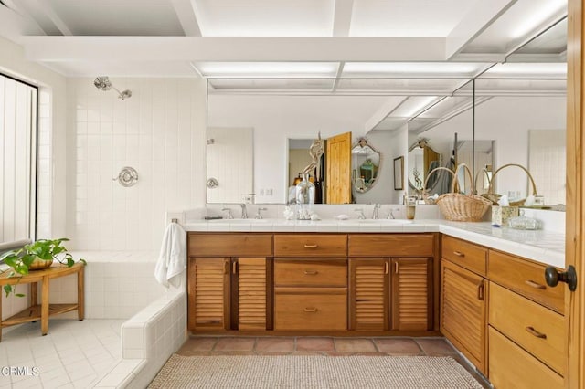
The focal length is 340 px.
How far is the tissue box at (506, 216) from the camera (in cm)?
248.8
